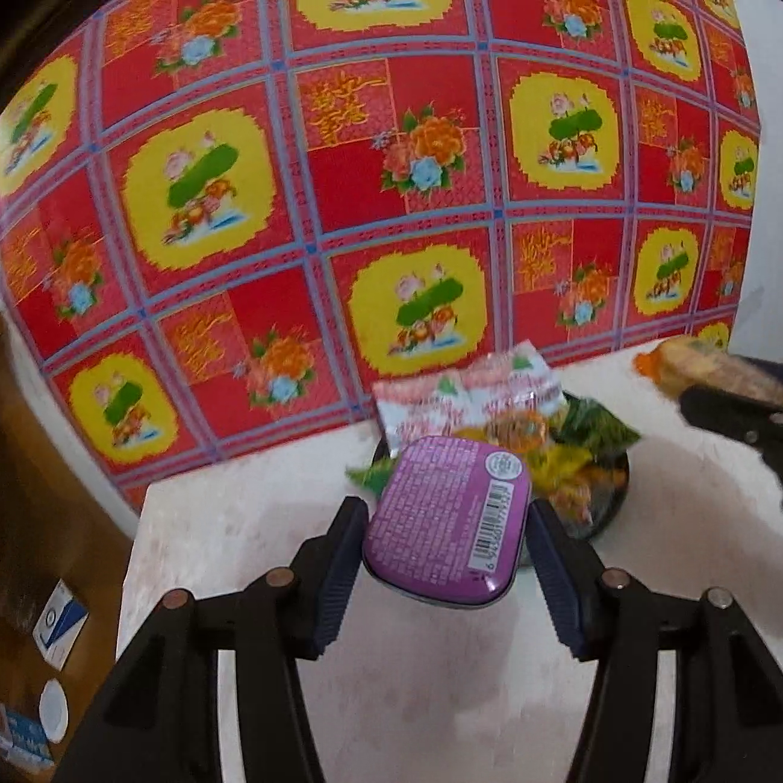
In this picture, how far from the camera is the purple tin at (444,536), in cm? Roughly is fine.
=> Roughly 10cm.
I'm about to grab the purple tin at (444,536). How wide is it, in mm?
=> Around 45mm, I'd say.
